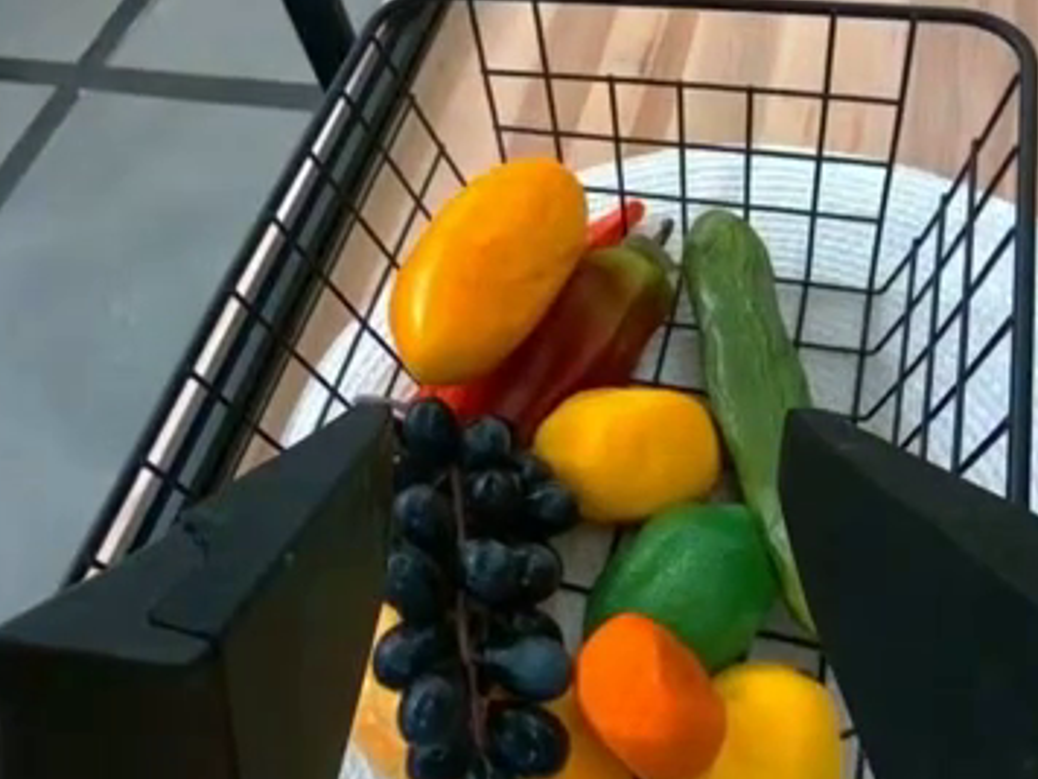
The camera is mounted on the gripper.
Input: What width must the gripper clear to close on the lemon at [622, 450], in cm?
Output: Approximately 5.8 cm.
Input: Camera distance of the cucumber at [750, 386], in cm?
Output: Approximately 33.0 cm.
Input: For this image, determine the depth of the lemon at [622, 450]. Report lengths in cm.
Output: Approximately 31.3 cm.
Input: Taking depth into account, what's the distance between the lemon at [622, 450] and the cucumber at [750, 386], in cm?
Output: Approximately 5.3 cm.
